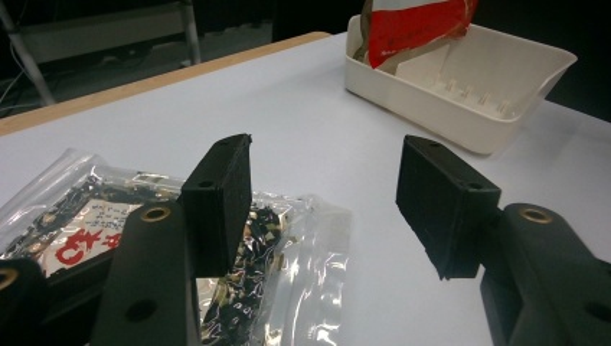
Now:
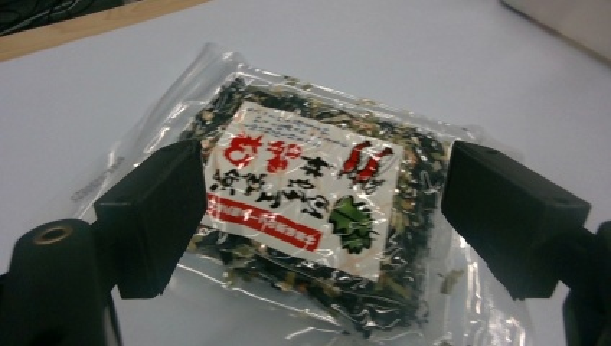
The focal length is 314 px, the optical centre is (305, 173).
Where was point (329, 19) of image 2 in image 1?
[196, 116]
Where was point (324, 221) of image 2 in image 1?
hidden
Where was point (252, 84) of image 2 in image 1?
[106, 182]
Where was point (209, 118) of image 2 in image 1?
[50, 220]
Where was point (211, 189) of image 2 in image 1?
hidden
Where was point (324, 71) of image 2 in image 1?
[184, 162]
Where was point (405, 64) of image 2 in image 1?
[260, 147]
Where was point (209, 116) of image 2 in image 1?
[50, 218]
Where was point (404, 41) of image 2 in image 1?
[261, 128]
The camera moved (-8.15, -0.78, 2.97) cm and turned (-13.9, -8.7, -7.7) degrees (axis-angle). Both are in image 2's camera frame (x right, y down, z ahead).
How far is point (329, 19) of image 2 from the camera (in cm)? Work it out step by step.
Same point in image 1: (196, 116)
Lens distortion: small
Corrected for the turn = (196, 116) rotated by (13.9, 8.7, 7.7) degrees = (255, 24)
Shift in x = 255 − 329 = -74 px
Pixels from centre = 255 − 305 = -50 px
Depth = (focal length × move right − pixels from centre × move ahead) ÷ shift = (314 × (-8.15) − (-50) × 2.97) ÷ (-74) = (-2559.1 − (-148.5)) ÷ (-74) = -2410.6 ÷ (-74) = 32.6 cm
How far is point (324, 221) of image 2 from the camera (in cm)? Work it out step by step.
Same point in image 1: hidden, so can't triangulate
Estimated depth ≈ 18.0 cm
